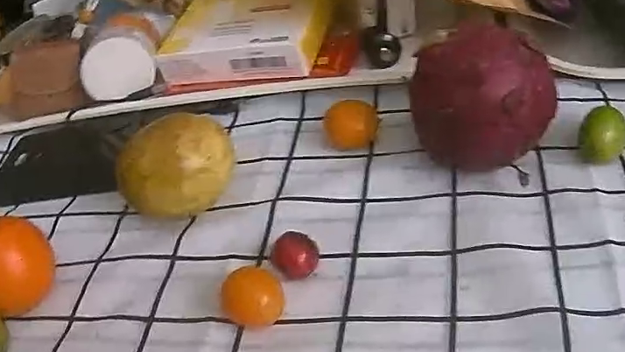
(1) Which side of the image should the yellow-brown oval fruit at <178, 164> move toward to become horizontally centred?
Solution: right
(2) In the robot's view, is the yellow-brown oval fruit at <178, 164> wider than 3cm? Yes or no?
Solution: yes
